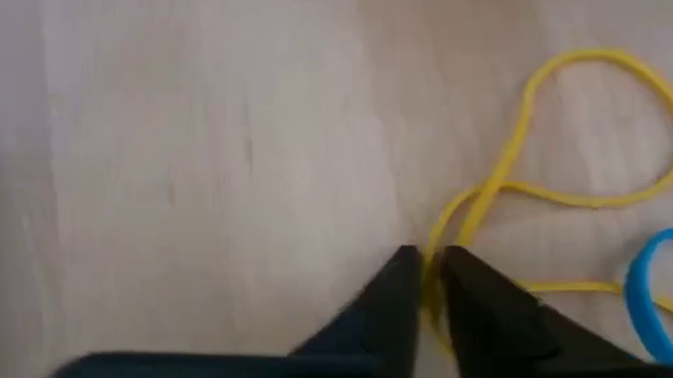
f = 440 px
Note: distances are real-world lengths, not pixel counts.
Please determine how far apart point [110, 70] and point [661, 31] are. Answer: About 0.135 m, straight-line.
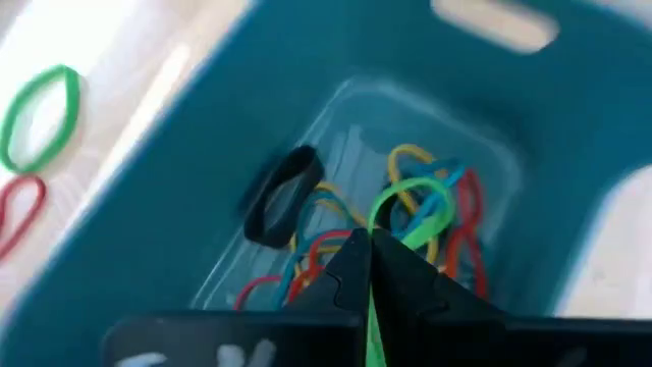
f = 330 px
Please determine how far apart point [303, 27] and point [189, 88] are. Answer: About 0.057 m, straight-line.
